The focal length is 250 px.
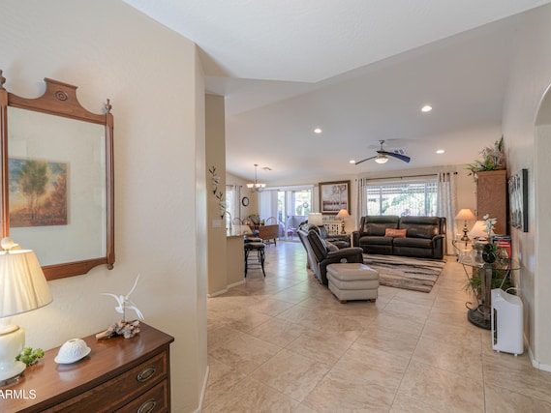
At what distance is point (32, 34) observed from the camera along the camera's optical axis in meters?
1.11

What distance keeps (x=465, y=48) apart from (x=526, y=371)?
3.44 metres

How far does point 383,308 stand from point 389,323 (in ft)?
1.57

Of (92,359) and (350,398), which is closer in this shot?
(92,359)

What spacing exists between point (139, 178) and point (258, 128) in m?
4.64

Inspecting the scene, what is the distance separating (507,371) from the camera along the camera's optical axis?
2100 mm

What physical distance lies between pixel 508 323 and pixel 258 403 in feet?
7.74

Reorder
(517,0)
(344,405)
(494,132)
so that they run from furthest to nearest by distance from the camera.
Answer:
(494,132)
(344,405)
(517,0)

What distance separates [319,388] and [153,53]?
2608 millimetres

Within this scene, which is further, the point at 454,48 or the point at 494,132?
the point at 494,132

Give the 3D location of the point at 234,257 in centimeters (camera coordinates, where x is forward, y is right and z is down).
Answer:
(452, -73, 92)

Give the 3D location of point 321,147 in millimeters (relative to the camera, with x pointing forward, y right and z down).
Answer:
(6579, 1189, -1542)

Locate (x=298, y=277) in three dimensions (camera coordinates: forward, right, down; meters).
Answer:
(5.04, 0.47, 1.41)

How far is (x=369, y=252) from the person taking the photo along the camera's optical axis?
7133 mm

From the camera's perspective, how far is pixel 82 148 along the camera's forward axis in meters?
1.24

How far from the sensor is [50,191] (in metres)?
1.14

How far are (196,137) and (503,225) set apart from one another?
440cm

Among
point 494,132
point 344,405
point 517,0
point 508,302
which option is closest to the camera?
point 517,0

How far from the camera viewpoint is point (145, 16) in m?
1.50

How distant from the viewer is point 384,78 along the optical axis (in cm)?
373

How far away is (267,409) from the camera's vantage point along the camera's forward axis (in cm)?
176

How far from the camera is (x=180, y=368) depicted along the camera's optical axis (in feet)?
5.43

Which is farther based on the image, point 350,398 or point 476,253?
point 476,253
